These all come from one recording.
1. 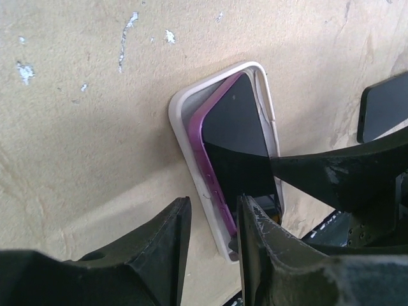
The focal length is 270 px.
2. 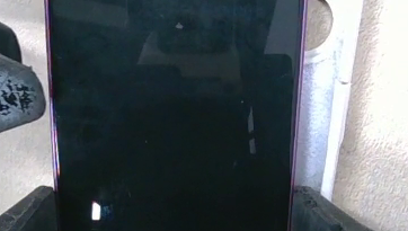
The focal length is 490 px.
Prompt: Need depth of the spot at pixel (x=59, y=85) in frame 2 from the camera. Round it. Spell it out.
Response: Fourteen centimetres.

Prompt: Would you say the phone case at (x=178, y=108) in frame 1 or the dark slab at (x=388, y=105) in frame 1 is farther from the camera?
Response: The dark slab.

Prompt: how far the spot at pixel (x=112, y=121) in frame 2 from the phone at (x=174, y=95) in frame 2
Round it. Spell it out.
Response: Two centimetres.

